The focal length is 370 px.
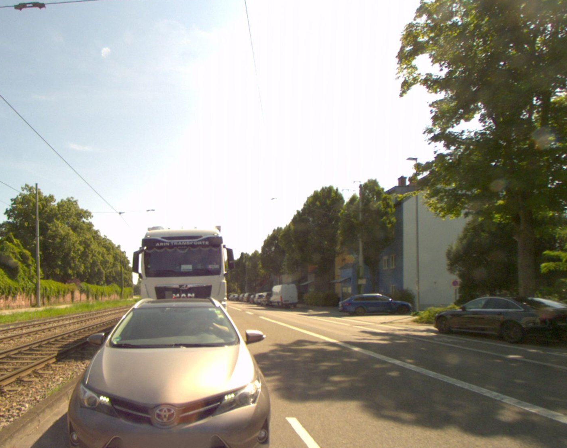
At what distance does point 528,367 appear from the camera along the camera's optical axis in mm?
9005

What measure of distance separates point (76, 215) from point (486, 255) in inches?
2227

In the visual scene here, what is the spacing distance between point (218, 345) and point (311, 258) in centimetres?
3861

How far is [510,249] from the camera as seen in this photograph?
2213 cm

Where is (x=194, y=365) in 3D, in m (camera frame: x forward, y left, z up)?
(3.26, 0.84, -1.33)

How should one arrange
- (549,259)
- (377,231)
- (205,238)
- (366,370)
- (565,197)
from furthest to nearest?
(377,231), (549,259), (565,197), (205,238), (366,370)

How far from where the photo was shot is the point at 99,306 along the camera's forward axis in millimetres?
31431

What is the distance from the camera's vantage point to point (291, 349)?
9988 millimetres

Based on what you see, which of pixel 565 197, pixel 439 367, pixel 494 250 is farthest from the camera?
pixel 494 250

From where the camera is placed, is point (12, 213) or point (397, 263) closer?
point (397, 263)

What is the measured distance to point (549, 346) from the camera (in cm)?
1299

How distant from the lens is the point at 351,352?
32.2 feet

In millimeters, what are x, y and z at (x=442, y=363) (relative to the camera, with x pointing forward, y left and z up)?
(8942, -3482, -3182)

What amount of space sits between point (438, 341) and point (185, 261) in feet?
29.9

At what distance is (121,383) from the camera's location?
2679 millimetres

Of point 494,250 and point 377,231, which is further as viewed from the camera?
point 377,231

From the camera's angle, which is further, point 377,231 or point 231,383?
point 377,231

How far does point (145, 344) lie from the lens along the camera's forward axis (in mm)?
4477

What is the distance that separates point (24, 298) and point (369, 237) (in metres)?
29.8

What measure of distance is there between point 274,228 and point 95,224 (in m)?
31.4

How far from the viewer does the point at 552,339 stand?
11998 millimetres

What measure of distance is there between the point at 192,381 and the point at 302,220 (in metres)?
41.1

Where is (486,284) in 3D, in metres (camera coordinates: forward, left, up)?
(23.07, -10.64, -3.55)
